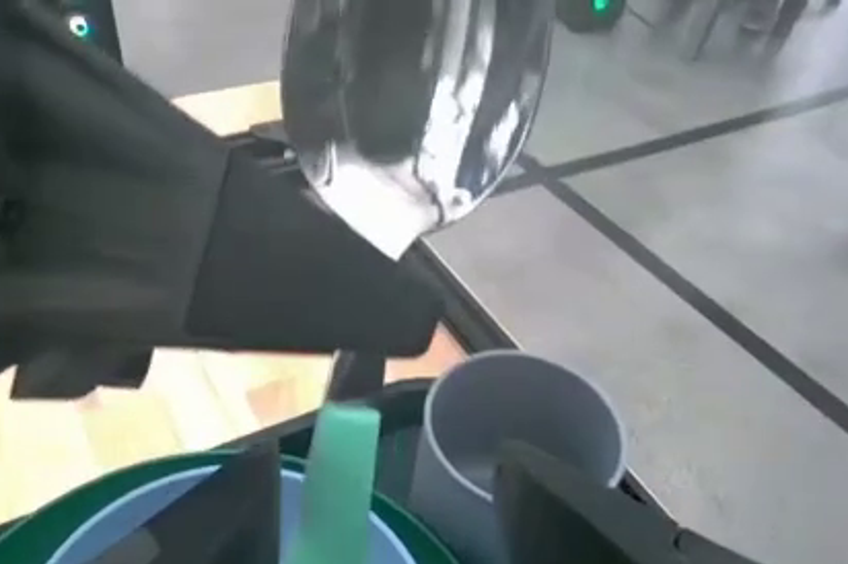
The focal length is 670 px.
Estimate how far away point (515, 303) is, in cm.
172.7
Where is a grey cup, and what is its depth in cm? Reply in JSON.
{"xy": [509, 398], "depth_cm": 31.8}
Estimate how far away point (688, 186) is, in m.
2.143
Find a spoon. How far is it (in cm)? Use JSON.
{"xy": [412, 73], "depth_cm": 10.6}
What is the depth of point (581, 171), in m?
2.181
